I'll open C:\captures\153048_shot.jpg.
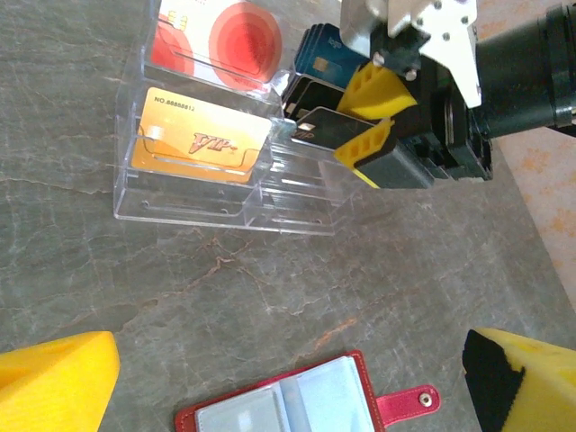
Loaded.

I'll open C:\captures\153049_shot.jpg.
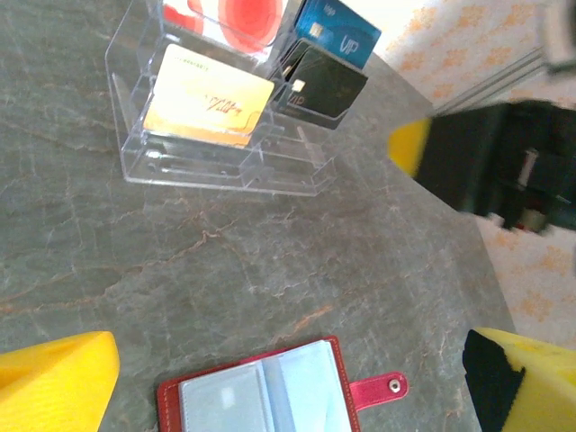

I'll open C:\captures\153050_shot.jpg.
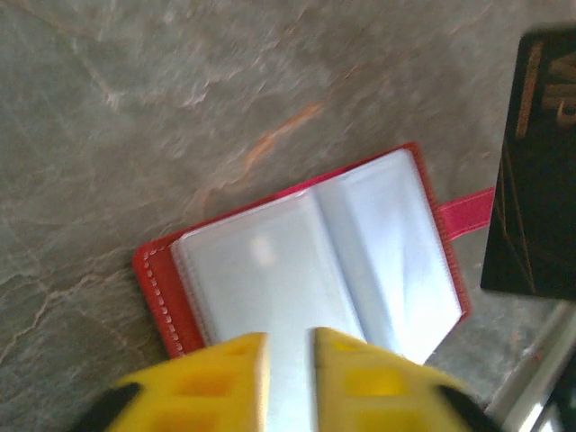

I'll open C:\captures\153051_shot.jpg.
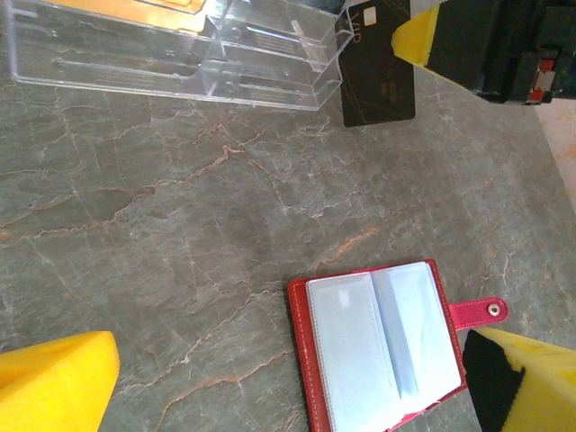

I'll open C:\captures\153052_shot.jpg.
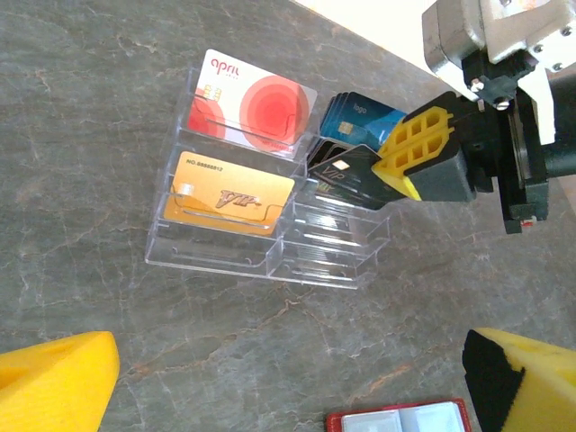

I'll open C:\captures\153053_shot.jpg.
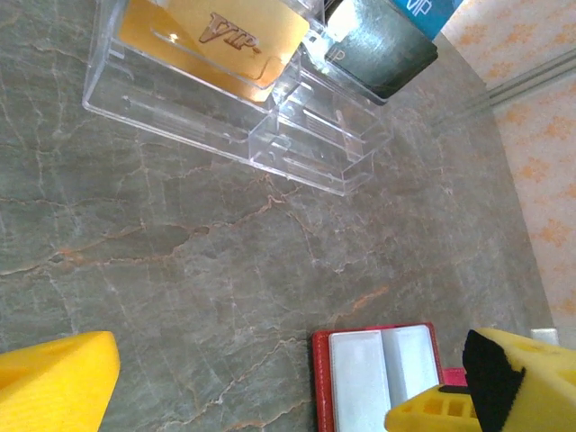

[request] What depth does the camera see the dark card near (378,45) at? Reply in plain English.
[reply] In camera coordinates, the dark card near (378,45) has a depth of 226 millimeters.
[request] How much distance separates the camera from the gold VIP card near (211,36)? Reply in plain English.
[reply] The camera sees the gold VIP card near (211,36) at a depth of 178 millimeters.
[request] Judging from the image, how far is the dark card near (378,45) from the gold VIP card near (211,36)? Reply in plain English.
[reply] The distance of the dark card near (378,45) from the gold VIP card near (211,36) is about 110 millimeters.
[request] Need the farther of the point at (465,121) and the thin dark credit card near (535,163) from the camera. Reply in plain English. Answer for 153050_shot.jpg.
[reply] For the point at (465,121) versus the thin dark credit card near (535,163), the deeper object is the point at (465,121).
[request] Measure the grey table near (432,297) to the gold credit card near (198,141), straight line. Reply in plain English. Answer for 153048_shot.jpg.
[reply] The distance of the grey table near (432,297) from the gold credit card near (198,141) is about 307 millimeters.
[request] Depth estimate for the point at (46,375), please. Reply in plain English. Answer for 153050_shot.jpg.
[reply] The range from the camera to the point at (46,375) is 92 millimeters.
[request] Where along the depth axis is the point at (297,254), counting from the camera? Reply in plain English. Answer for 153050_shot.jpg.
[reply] The distance between the camera and the point at (297,254) comes out to 134 millimeters.
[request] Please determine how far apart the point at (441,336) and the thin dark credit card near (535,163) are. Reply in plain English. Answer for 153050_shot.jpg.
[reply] A straight line from the point at (441,336) to the thin dark credit card near (535,163) would be 102 millimeters long.
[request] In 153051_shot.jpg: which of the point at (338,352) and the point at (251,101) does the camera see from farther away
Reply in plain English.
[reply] Out of the point at (338,352) and the point at (251,101), the one further from the camera is the point at (251,101).
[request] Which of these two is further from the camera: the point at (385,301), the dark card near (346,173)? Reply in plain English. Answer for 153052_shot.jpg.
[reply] As for the point at (385,301) and the dark card near (346,173), the farther away is the point at (385,301).
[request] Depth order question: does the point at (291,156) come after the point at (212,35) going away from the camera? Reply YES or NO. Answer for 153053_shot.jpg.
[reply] YES
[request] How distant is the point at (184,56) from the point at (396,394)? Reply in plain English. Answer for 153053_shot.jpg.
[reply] The actual distance between the point at (396,394) and the point at (184,56) is close to 257 millimeters.
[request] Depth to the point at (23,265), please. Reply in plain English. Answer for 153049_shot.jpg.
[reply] The picture puts the point at (23,265) at a depth of 174 millimeters.
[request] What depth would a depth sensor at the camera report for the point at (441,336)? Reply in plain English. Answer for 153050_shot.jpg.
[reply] The range from the camera to the point at (441,336) is 176 millimeters.
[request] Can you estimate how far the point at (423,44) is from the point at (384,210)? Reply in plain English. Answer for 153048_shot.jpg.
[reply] As the crow flies, the point at (384,210) to the point at (423,44) is 266 millimeters.
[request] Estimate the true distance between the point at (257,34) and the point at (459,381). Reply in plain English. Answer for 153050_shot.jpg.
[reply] The distance from the point at (257,34) to the point at (459,381) is 208 millimeters.
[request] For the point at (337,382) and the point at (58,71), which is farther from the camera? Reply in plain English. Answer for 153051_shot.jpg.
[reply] Of the point at (337,382) and the point at (58,71), the more remote from the camera is the point at (337,382).
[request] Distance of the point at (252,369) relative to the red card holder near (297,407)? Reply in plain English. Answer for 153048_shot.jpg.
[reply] The red card holder near (297,407) and the point at (252,369) sit about 40 millimeters from each other.
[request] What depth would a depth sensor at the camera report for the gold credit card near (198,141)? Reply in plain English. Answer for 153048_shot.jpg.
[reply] From the look of it, the gold credit card near (198,141) is 232 millimeters from the camera.
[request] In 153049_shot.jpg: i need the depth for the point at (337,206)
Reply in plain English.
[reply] The point at (337,206) sits 389 millimeters from the camera.
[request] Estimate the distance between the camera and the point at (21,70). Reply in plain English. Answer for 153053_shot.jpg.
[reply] The range from the camera to the point at (21,70) is 155 millimeters.
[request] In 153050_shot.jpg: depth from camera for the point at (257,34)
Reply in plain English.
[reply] The z-distance from the camera to the point at (257,34) is 150 millimeters.
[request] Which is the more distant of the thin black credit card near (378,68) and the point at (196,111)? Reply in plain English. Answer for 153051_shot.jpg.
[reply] Of the thin black credit card near (378,68) and the point at (196,111), the more distant from the viewpoint is the thin black credit card near (378,68).
